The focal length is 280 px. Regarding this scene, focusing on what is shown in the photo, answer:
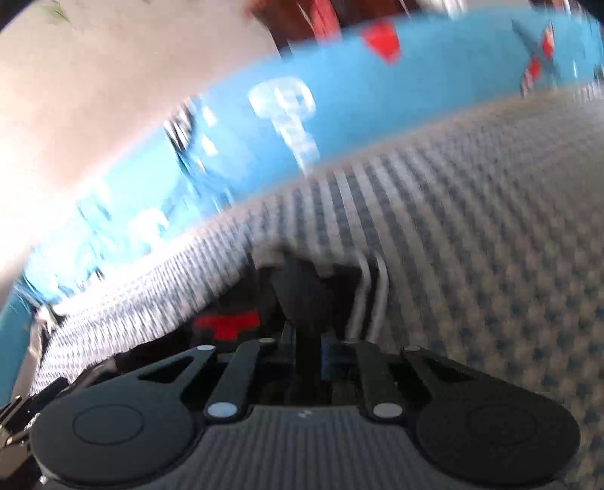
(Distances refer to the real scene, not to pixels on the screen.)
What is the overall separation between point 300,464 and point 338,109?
422 millimetres

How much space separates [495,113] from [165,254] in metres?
0.60

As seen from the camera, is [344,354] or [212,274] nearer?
[344,354]

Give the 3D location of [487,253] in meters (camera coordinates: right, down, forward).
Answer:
(0.166, -0.007, 0.217)

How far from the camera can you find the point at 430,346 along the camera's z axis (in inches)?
7.65

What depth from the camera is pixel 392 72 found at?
33.9 cm

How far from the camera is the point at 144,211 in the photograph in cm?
43.1

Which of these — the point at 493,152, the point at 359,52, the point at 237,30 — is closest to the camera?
the point at 493,152

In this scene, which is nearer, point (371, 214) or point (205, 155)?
point (371, 214)

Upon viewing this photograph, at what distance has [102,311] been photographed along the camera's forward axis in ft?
1.42

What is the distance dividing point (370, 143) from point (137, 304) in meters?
0.44

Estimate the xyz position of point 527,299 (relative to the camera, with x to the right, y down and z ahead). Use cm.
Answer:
(18.3, 3.2, 17.5)

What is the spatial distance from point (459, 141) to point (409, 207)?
0.15m

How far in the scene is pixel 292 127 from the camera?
38.3 cm

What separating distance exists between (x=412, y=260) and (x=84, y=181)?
1.08m

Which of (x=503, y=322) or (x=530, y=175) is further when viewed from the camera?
(x=530, y=175)

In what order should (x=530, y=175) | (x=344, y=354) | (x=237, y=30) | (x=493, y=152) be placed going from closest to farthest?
1. (x=344, y=354)
2. (x=530, y=175)
3. (x=493, y=152)
4. (x=237, y=30)

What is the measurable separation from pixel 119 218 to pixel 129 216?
1.06 inches

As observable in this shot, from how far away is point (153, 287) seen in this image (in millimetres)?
398

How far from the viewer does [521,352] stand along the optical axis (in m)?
0.15

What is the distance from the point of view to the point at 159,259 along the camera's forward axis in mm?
445

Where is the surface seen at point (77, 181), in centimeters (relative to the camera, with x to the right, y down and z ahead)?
(-82.5, -28.8, 74.2)

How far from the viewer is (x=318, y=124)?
0.38m
